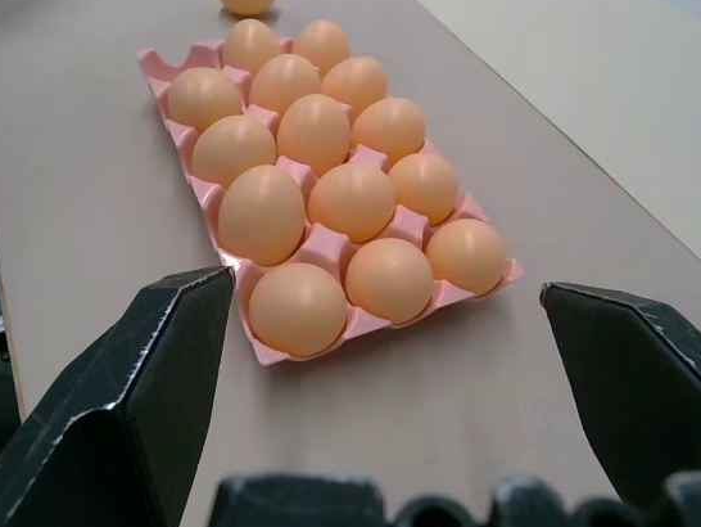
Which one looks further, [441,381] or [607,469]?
[441,381]

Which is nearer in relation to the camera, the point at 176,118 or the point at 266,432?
the point at 266,432

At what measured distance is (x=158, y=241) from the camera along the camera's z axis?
0.256 metres

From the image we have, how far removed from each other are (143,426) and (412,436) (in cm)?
16.2

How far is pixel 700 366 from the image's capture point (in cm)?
6.3

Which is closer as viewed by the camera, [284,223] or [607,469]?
[607,469]

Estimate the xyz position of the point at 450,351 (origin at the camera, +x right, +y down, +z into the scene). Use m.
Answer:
(0.046, 0.041, 0.236)

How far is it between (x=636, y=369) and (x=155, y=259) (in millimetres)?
224

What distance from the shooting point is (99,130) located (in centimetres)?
30.0

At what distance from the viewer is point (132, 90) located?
33.1 cm

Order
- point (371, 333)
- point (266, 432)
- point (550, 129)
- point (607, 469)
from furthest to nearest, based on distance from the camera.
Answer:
point (550, 129)
point (371, 333)
point (266, 432)
point (607, 469)

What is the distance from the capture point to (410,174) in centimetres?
25.7

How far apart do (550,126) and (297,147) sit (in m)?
0.219

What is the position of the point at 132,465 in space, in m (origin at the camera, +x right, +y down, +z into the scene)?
(-0.026, 0.024, 0.060)

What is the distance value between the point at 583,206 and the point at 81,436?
32.6cm

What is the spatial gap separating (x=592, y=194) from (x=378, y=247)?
18.7 cm

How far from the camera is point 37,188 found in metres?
0.264

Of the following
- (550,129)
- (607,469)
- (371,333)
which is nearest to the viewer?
(607,469)

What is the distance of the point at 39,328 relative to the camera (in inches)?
8.49

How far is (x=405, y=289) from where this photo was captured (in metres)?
0.211

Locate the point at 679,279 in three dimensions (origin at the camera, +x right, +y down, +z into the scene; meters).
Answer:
(0.190, 0.009, 0.288)

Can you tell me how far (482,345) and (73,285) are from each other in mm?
191

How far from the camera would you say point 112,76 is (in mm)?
337
